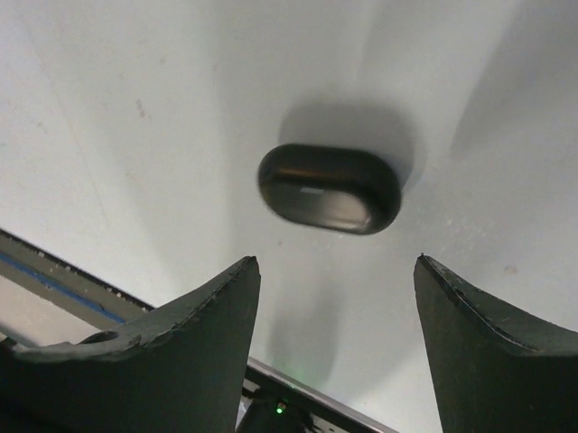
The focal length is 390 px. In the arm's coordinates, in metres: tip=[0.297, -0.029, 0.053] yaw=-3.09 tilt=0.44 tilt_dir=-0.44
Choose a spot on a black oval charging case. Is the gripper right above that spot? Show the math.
Black oval charging case: at (330, 188)
Where the gripper would land: (356, 229)
Error right in the picture ≈ -0.012 m
Error up in the picture ≈ 0.017 m
Picture right, in the arm's axes = (cos(yaw), sin(yaw)) = (cos(-3.09), sin(-3.09)) = (-0.999, -0.052)
Picture up, in the arm's axes = (-sin(yaw), cos(yaw)) = (0.052, -0.999)
Move = error right · picture right + error up · picture up = -0.012 · (-0.999, -0.052) + 0.017 · (0.052, -0.999) = (0.013, -0.016) m
New position = tip + move = (0.297, -0.029) + (0.013, -0.016) = (0.310, -0.045) m
Distance to move = √(0.013² + (-0.016)²) = 0.021 m
Lined up (within 0.02 m)? 0.021 ≥ 0.02, so no
